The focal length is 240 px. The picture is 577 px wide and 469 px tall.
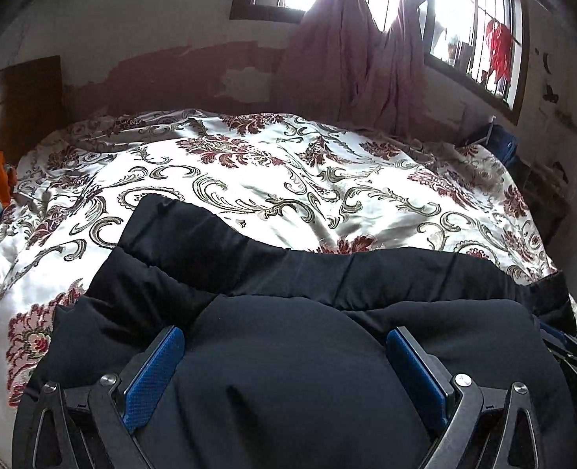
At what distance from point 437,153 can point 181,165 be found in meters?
1.137

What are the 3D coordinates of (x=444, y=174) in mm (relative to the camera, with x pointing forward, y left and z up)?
(789, -605, 250)

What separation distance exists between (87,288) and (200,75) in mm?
1067

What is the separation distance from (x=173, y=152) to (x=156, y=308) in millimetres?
326

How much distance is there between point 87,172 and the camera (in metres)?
0.463

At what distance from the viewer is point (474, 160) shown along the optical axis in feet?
2.798

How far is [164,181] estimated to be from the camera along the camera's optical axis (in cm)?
28.3

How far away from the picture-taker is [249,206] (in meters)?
0.302

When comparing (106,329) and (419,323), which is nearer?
(106,329)

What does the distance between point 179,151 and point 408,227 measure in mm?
383

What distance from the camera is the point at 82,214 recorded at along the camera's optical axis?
20.4 centimetres

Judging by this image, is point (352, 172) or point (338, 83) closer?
point (352, 172)

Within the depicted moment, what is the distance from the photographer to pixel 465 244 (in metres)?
0.282

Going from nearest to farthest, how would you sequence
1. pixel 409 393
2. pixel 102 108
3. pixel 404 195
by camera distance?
pixel 409 393, pixel 404 195, pixel 102 108

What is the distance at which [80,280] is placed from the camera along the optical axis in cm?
13.3

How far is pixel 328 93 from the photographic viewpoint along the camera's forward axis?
909 millimetres

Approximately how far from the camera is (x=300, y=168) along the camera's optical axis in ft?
1.595

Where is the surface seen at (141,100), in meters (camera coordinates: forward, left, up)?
(0.860, 0.676, 0.653)

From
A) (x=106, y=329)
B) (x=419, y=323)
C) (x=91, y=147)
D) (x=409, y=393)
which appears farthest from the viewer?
(x=91, y=147)

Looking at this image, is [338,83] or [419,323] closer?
[419,323]

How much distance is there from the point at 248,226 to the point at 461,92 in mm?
1415

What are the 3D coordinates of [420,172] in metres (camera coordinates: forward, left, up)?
(0.452, -0.279, 0.137)

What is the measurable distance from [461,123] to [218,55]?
129.0 cm
